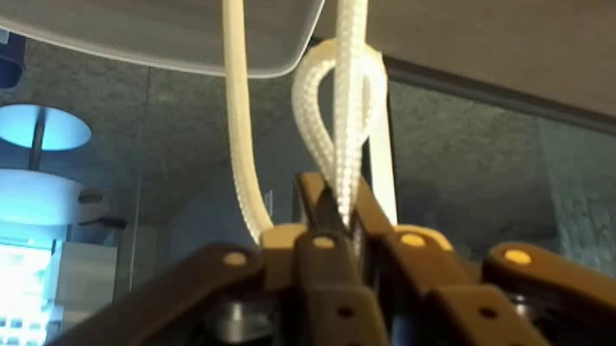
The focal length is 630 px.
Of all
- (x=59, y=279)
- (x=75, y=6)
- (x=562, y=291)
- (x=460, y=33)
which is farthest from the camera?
(x=59, y=279)

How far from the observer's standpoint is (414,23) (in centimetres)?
275.9

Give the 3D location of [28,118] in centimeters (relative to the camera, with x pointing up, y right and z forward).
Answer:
(29.3, -152.8, 328.4)

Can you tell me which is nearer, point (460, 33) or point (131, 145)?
point (460, 33)

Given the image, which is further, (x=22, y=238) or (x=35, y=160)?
(x=22, y=238)

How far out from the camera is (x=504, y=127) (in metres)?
3.484

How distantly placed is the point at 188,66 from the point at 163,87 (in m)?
2.488

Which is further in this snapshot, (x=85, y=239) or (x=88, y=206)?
(x=85, y=239)

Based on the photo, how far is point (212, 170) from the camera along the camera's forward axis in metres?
3.987

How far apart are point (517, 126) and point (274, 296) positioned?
11.657 feet

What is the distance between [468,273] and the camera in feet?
0.415

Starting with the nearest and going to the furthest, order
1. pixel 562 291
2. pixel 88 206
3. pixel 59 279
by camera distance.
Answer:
pixel 562 291
pixel 88 206
pixel 59 279

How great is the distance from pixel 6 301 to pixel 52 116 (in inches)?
76.03

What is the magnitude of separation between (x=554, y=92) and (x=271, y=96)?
1411 mm

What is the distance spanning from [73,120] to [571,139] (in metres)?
2.794

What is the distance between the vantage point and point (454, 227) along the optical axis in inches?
174.09

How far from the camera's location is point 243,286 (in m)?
0.120

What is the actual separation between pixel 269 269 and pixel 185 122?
339.5 cm

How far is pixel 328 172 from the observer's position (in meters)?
0.158

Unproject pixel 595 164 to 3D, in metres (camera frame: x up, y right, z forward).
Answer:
(0.059, 1.587, 3.823)

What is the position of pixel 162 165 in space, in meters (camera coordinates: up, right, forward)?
(0.047, -0.905, 3.870)

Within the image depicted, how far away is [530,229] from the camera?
4.249 metres

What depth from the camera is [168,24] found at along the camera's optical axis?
2.358ft
